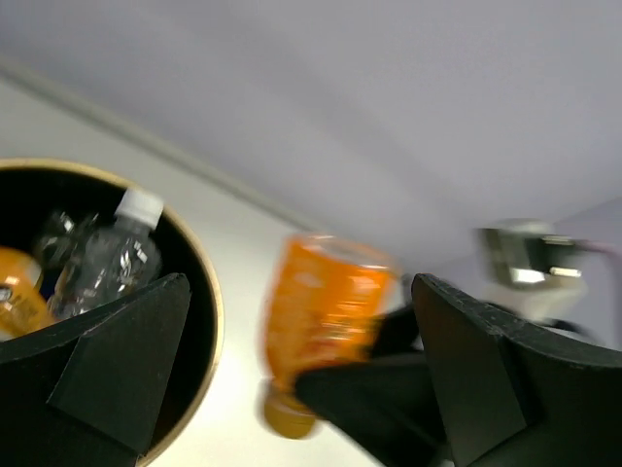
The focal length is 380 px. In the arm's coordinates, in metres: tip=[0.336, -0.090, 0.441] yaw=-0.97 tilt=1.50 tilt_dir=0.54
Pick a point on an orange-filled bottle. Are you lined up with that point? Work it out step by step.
Orange-filled bottle: pixel (333, 284)
Spot straight below the gripper: (37, 416)
Offset right in the picture ≈ 0.040 m
Offset up in the picture ≈ 0.020 m
Picture right, in the arm's axes = (cos(yaw), sin(yaw)) = (cos(-0.97), sin(-0.97)) = (0.565, -0.825)
Picture up, in the arm's axes = (-sin(yaw), cos(yaw)) = (0.825, 0.565)
Move = offset right · picture right + offset up · picture up = 0.040 · (0.565, -0.825) + 0.020 · (0.825, 0.565) = (0.039, -0.022) m
Goal = tip + move = (0.336, -0.090) + (0.039, -0.022) = (0.375, -0.112) m
Distance to move = √(0.039² + (-0.022)²) = 0.045 m
Lined up (within 0.02 m)? 0.045 ≥ 0.02, so no
